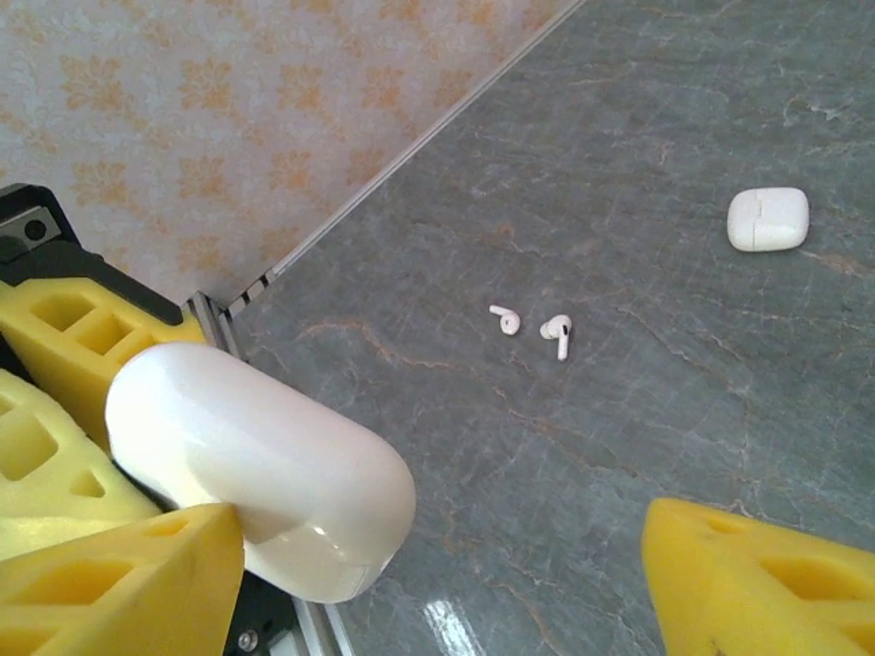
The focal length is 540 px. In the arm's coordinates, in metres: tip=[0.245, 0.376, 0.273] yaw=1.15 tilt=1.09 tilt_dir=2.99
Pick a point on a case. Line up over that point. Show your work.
Case: at (769, 220)
Where the gripper would land: (659, 620)
Gap right in the picture ≈ 0.116 m
Gap up in the picture ≈ 0.217 m
Picture right, in the arm's axes = (cos(yaw), sin(yaw)) = (cos(1.15), sin(1.15)) = (0.408, 0.913)
Picture up, in the arm's axes = (-sin(yaw), cos(yaw)) = (-0.913, 0.408)
Move = gap right × picture right + gap up × picture up = 0.116 × (0.408, 0.913) + 0.217 × (-0.913, 0.408) = (-0.151, 0.194) m
Goal = tip + move = (0.245, 0.376) + (-0.151, 0.194) = (0.094, 0.570) m
Length of the move = √((-0.151)² + 0.194²) = 0.246 m
Lined up before the move (within 0.02 m)? 0.246 ≥ 0.02, so no
